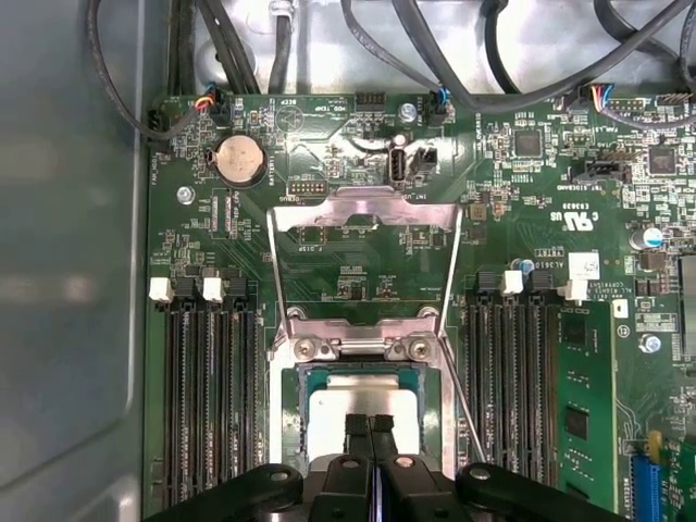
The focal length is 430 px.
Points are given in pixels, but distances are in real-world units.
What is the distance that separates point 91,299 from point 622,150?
21.9 cm

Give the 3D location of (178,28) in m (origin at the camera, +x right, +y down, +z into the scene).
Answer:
(-0.078, -0.112, 0.201)

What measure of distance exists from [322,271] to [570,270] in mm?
104

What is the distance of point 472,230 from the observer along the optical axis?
0.182 m

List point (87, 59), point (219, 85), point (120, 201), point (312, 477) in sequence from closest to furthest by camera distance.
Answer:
point (312, 477)
point (87, 59)
point (120, 201)
point (219, 85)

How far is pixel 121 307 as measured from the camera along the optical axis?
0.166 m

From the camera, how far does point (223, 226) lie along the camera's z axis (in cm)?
18.2

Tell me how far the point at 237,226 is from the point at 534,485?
0.139m

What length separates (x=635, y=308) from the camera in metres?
0.180

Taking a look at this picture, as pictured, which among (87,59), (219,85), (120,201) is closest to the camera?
(87,59)

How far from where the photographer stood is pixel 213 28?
19.6 centimetres

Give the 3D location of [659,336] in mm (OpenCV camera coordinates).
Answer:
(132, 30, 179)

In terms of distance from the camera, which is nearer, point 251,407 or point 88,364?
point 88,364

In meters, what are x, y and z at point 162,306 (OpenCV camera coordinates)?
(-0.071, 0.016, 0.168)

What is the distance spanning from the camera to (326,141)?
0.185 meters

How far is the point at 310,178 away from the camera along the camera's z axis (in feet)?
0.603

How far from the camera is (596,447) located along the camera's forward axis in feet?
0.493

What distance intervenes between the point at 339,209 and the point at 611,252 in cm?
11.7

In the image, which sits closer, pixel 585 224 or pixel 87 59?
pixel 87 59

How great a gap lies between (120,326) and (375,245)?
0.347 feet

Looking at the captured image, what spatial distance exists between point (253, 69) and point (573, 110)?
146mm

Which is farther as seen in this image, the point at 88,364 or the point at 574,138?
the point at 574,138

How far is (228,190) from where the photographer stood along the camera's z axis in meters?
0.183
